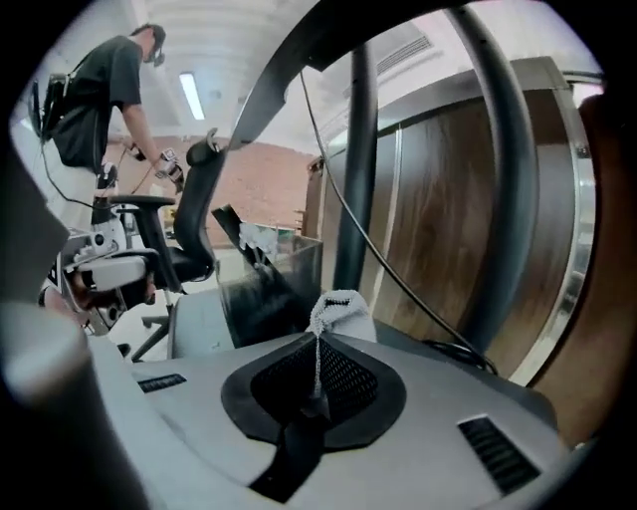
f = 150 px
Q1. camera to the spot at pixel (437, 333) distance pls
Tell me briefly.
A1. Approximately 0.26 metres.

Q2. Give me the depth of the spot at pixel (263, 198). Tell me briefly.
A2. Roughly 3.70 metres from the viewpoint.

Q3. between the spot at pixel (266, 118) and the spot at pixel (248, 201) which is further from camera
Tell me briefly.
A3. It's the spot at pixel (248, 201).

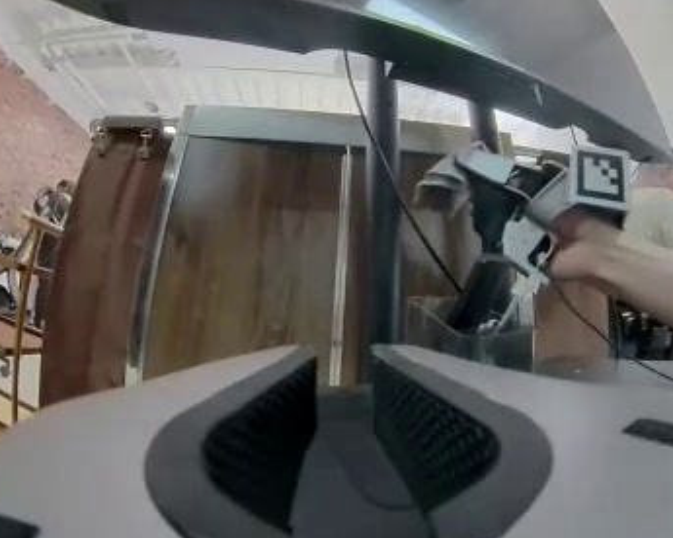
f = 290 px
Q4. camera to the thin pole at (385, 227) distance pls
Tell me briefly.
A4. Approximately 0.40 metres.

Q5. Give me the depth of the spot at pixel (455, 80). Tell me briefly.
A5. Roughly 0.35 metres from the viewpoint.

Q6. between the spot at pixel (529, 423) and the spot at pixel (231, 289) which is further from camera
Tell me briefly.
A6. It's the spot at pixel (231, 289).

